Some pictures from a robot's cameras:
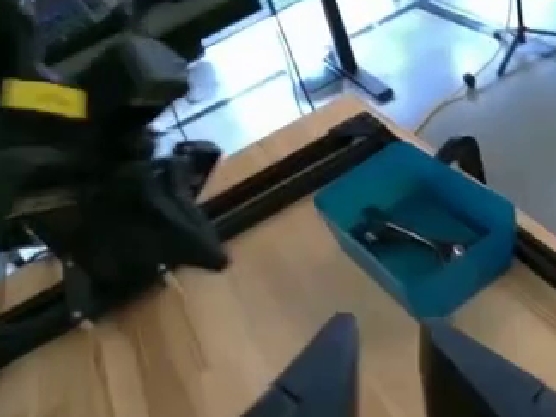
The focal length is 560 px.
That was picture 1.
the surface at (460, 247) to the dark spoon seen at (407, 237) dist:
0.06 meters
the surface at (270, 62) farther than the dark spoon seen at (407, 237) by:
2.63 meters
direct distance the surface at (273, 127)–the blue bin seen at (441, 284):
2.26 meters
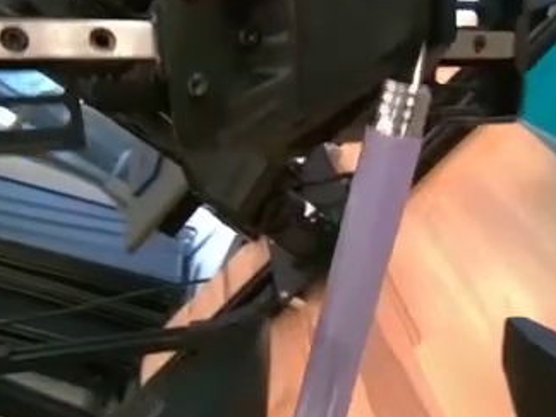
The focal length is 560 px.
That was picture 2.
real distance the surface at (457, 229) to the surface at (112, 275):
2.64 meters
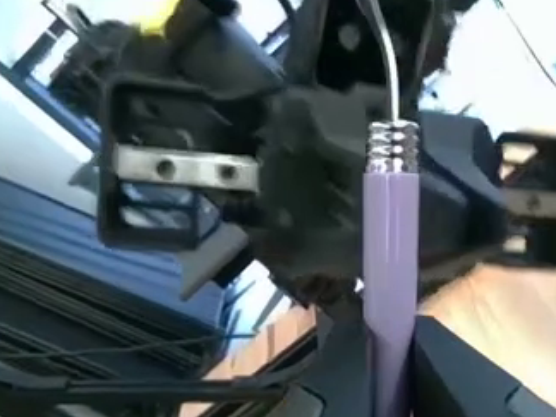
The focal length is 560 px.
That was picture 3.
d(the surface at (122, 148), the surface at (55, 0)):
3.20 meters
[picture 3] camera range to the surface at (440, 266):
0.17 meters
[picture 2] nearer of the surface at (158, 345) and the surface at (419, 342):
the surface at (419, 342)
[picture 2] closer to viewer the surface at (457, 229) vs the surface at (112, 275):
the surface at (457, 229)
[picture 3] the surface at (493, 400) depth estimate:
0.07 meters
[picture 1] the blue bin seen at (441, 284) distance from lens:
0.46 meters
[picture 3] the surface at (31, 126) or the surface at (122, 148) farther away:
the surface at (31, 126)
